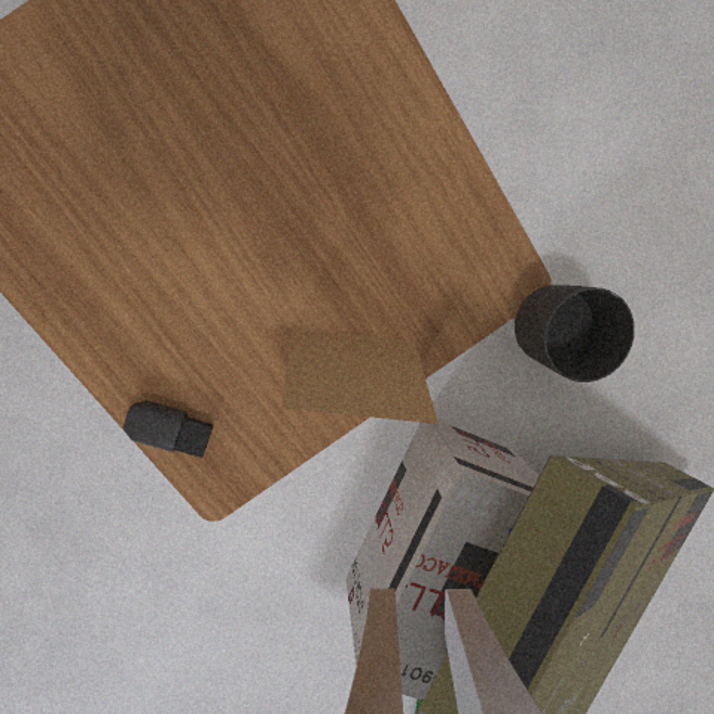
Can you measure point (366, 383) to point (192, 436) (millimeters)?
About 103 mm.
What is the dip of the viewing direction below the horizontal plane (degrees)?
About 77°.
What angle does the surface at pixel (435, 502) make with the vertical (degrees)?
About 0°.
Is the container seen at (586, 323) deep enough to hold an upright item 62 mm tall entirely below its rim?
No.
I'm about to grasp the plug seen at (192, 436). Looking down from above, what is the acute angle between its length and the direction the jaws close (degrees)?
About 20°.
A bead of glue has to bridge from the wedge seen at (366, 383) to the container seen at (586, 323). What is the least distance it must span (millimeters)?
About 59 mm.
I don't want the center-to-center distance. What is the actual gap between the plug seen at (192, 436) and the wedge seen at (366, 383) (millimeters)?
About 49 mm.
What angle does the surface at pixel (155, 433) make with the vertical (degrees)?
About 89°.
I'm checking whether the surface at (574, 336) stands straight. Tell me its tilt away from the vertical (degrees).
About 90°.
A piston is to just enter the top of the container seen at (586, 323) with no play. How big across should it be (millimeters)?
About 47 mm.
